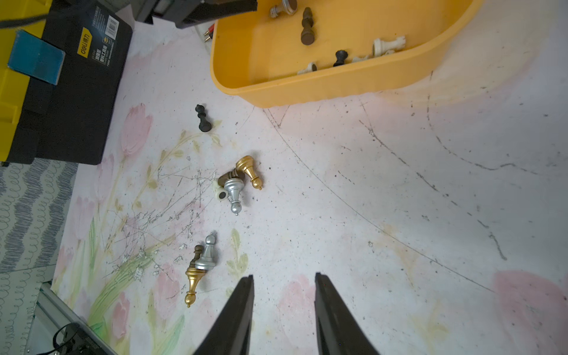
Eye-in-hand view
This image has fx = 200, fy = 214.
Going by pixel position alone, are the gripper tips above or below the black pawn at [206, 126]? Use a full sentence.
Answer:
In the image, the gripper tips are below the black pawn at [206, 126].
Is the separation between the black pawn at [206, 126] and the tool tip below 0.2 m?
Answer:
Nope
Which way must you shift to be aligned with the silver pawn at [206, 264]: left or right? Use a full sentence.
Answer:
With respect to the fingers, the silver pawn at [206, 264] is located on the left.
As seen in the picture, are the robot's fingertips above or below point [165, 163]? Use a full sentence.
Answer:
In the picture, the robot's fingertips are below point [165, 163].
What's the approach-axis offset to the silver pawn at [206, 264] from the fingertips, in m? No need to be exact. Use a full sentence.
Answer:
For the fingertips to be even with the silver pawn at [206, 264], the arm must advance 0.11 m.
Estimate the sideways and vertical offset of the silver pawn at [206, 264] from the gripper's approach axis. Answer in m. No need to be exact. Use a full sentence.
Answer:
Aligning the claw with the silver pawn at [206, 264] in the gripper frame takes 0.10 m left and 0.12 m down.
